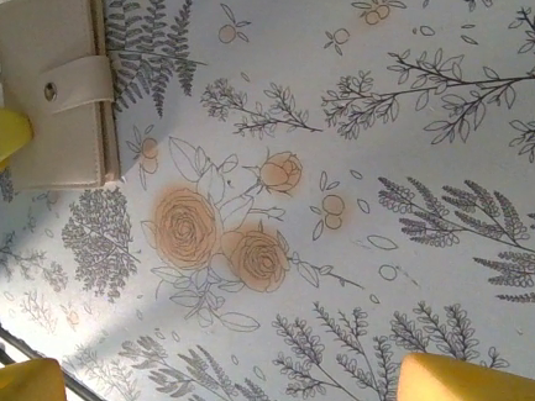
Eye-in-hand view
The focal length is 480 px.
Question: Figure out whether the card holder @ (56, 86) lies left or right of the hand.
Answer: Left.

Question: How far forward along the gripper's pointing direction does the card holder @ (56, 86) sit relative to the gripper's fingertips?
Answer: About 18.3 centimeters.

